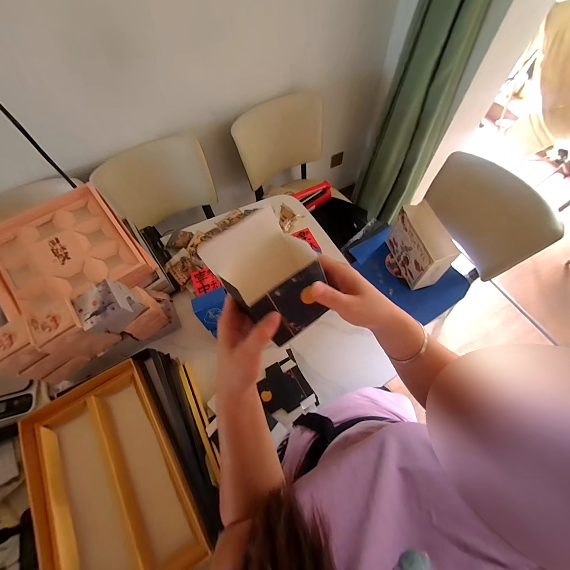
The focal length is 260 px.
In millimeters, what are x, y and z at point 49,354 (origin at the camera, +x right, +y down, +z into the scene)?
(-501, 148, 563)

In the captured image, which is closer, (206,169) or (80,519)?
(80,519)

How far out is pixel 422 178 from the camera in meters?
1.368

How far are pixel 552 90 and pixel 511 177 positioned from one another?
63.98 inches

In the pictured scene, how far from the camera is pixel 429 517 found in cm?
22.0

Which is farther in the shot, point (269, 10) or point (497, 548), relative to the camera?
point (269, 10)

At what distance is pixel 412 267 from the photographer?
102.9 centimetres

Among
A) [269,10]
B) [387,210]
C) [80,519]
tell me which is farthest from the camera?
[387,210]

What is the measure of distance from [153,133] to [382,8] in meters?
1.155

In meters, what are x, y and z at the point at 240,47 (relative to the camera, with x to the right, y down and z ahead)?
(-0.204, -1.096, 1.218)

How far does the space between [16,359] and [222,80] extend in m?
1.399

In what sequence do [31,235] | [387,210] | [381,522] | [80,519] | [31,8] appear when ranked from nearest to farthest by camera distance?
[381,522]
[80,519]
[31,235]
[31,8]
[387,210]

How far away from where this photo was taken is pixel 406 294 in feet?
3.576

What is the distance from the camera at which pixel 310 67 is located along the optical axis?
49.43 inches

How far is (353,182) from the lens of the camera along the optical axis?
66.77 inches

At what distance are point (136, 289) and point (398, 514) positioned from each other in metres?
0.700

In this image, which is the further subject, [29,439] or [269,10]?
[269,10]

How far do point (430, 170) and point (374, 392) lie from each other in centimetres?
119.9

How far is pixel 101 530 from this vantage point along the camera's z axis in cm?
48.5

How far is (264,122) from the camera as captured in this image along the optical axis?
1.187 metres

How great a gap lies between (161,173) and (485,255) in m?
1.397

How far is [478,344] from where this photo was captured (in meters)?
1.426

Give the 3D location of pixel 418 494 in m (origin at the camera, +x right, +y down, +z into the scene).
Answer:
(0.120, 0.187, 0.236)
